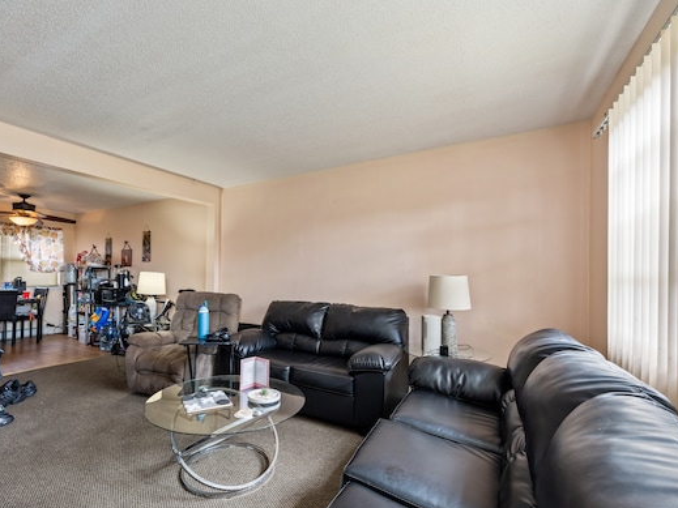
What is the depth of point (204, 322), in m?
3.01
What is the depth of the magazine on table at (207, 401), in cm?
203.1
